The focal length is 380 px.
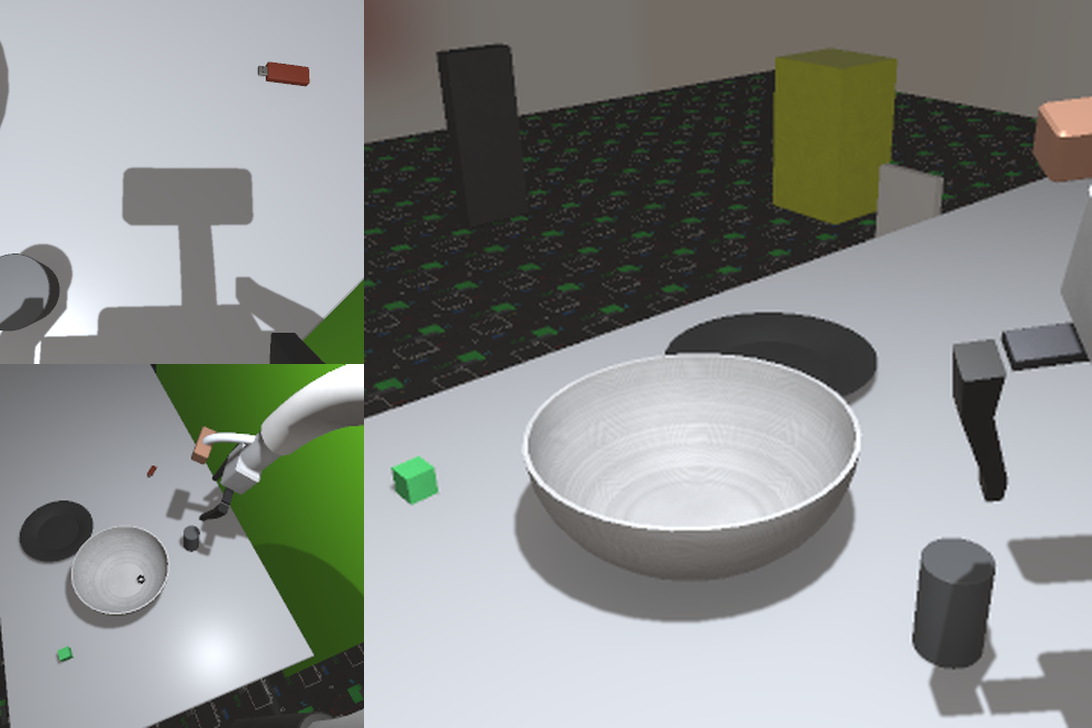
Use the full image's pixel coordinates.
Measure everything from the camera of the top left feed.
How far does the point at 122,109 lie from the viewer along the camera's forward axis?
0.28m

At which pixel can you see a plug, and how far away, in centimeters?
(285, 74), 31.3 centimeters

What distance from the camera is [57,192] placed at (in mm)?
253

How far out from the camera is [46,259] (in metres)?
0.24

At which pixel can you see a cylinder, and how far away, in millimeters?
(14,292), 179 millimeters

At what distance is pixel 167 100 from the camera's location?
0.954 ft

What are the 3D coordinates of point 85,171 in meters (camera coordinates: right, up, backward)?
(-0.068, 0.008, -0.261)

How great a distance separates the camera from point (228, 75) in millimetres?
308

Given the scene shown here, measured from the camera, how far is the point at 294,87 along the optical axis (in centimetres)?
31.8

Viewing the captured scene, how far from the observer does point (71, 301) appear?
0.774 feet

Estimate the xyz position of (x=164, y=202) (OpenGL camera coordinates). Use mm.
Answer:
(-13, -14, -267)

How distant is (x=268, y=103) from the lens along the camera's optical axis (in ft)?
1.01
